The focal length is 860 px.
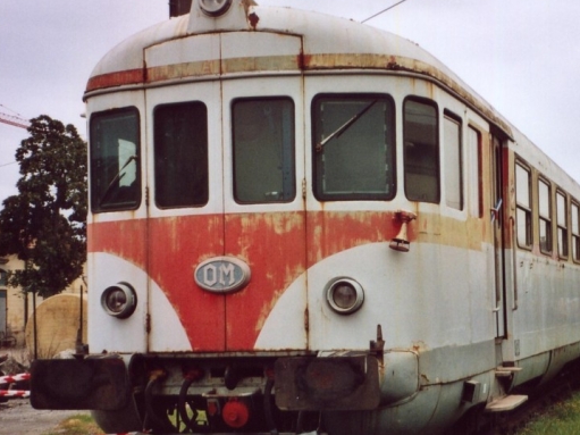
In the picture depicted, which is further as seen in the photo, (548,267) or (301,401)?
(548,267)

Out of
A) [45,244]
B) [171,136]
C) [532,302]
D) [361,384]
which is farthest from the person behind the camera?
[45,244]

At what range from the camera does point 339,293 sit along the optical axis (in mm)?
5322

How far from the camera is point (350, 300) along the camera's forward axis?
5289mm

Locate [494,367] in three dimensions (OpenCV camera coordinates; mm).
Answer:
(1668, 1223, 6869)

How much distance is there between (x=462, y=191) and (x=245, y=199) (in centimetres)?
170

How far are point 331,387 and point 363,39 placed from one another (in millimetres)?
2290

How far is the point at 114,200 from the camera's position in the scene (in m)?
6.06

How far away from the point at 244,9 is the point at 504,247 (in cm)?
322

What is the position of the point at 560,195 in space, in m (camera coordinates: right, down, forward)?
(3.35, -0.27, 10.44)

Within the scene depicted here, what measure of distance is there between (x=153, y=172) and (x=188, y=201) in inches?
13.4

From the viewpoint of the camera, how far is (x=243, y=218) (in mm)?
5516

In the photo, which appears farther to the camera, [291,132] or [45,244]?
[45,244]

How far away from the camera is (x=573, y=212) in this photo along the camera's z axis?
1145 centimetres

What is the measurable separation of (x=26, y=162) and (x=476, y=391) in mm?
22260

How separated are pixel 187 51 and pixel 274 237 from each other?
4.56 ft

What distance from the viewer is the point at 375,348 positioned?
5009 millimetres

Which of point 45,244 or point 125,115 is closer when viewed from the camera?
point 125,115

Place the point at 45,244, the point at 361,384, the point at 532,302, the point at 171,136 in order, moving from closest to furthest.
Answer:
the point at 361,384 < the point at 171,136 < the point at 532,302 < the point at 45,244

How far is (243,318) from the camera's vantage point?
538 centimetres

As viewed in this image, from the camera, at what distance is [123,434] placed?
5844mm

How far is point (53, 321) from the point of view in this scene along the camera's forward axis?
20.2 meters

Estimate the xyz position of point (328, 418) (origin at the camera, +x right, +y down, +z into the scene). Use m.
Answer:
(0.24, 1.23, 5.19)
